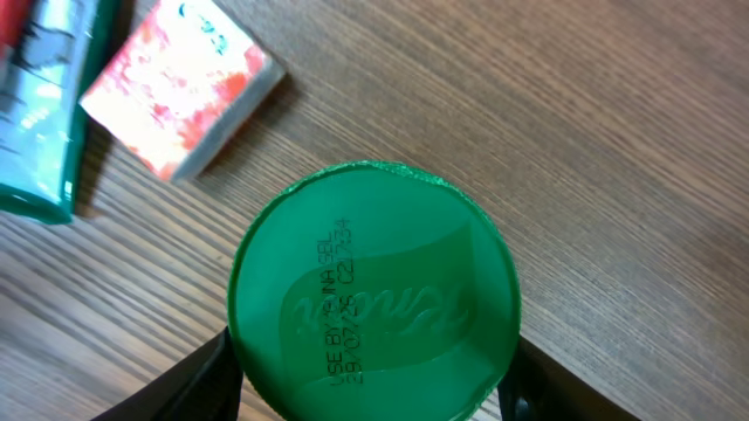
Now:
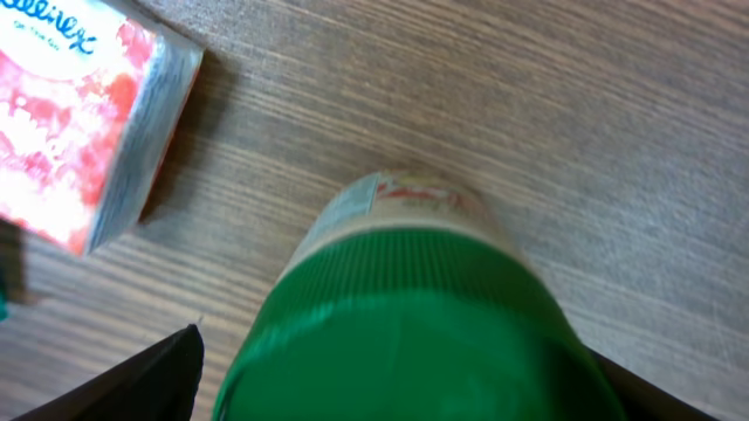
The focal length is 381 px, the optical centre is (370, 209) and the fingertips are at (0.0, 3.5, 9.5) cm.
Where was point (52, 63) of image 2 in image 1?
[198, 56]
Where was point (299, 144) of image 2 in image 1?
[330, 147]
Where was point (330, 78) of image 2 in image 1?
[362, 110]
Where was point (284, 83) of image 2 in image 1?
[331, 106]
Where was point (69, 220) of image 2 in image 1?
[168, 156]
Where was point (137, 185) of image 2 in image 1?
[213, 146]
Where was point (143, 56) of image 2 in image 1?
[256, 67]
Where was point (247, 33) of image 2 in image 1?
[316, 68]
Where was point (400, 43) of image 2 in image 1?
[411, 100]
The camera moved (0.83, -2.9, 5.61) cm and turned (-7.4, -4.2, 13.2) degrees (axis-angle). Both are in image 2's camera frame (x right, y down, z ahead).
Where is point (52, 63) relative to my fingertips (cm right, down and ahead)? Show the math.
Match in image 1: (198, 56)
Lens distortion: small
With the camera's turn undone = (198, 56) rotated by (7.4, 4.2, -13.2) degrees = (186, 45)
Parallax in x = 186 - 52 = 134 px
Pixels from centre = 186 - 370 = -184 px
Depth = (focal length * move right - pixels from centre * move ahead) / parallax = (381 * 0.83 - (-184) * 5.61) / 134 = (316.23 - (-1032.24)) / 134 = 1348.47 / 134 = 10.1 cm
Right of the camera ~ -8.6 cm
Down from the camera ~ -3.9 cm
Offset = (right, down, depth) - fingertips = (-8.6, -3.9, 10.1) - (0.0, 3.5, 9.5) = (-8.6, -7.4, 0.6) cm
Would the fingertips close on that exact spot? no
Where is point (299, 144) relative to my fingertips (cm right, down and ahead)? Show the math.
Match in image 1: (330, 147)
Lens distortion: small
With the camera's turn undone = (330, 147) rotated by (7.4, 4.2, -13.2) degrees = (338, 104)
Parallax in y = 104 - 144 = -40 px
Pixels from centre = 104 - 209 = -105 px
Depth = (focal length * move down - pixels from centre * move ahead) / parallax = (381 * (-2.9) - (-105) * 5.61) / (-40) = (-1104.9 - (-589.05)) / (-40) = -515.85 / (-40) = 12.9 cm
Right of the camera = (x - centre x) * depth / focal length = (299 - 370) * 12.9 / 381 = -2.4 cm
Down from the camera = (y - centre y) * depth / focal length = (144 - 209) * 12.9 / 381 = -2.2 cm
Offset = (right, down, depth) - fingertips = (-2.4, -2.2, 12.9) - (0.0, 3.5, 9.5) = (-2.4, -5.7, 3.4) cm
Would the fingertips close on that exact spot? no
